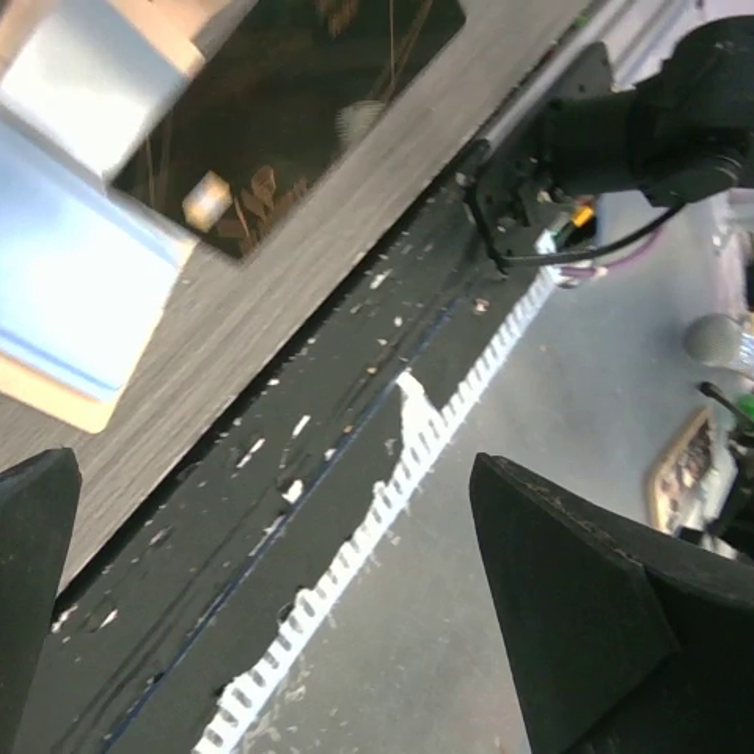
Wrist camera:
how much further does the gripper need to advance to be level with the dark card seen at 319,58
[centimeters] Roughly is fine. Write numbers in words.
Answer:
Eight centimetres.
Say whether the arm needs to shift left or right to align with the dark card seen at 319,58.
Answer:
Right.
